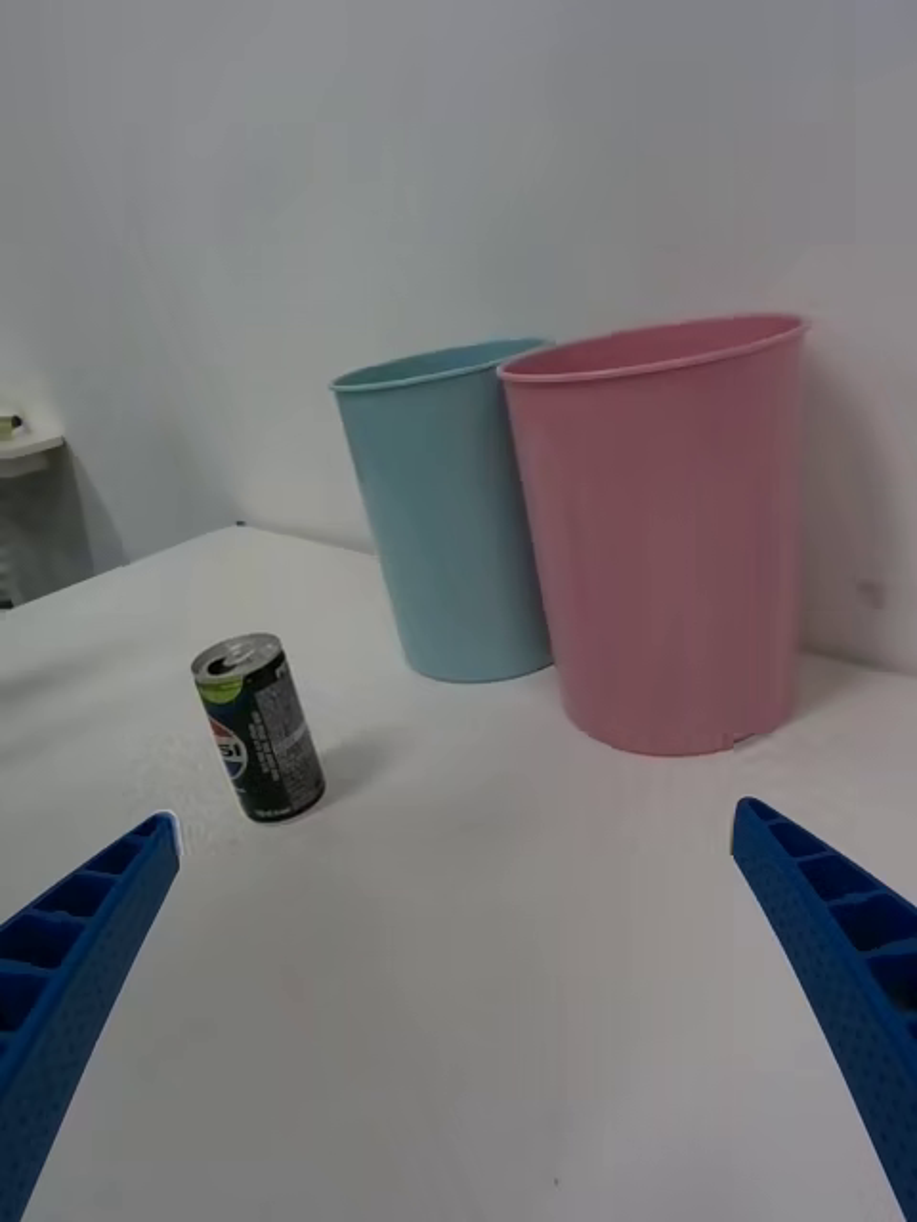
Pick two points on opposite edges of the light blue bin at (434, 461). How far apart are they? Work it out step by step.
Actual span ≈ 26.0 cm
Edges: (436, 352), (444, 678)
Apparent span = √((444 − 436)² + (678 − 352)²) = 326 px
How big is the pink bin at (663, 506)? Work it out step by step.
Actual span ≈ 26.3 cm
Edges: (649, 329), (719, 749)
Apparent span = √((719 − 649)² + (749 − 329)²) = 426 px
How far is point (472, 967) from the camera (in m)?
0.330
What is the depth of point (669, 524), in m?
0.377
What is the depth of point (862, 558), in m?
0.464
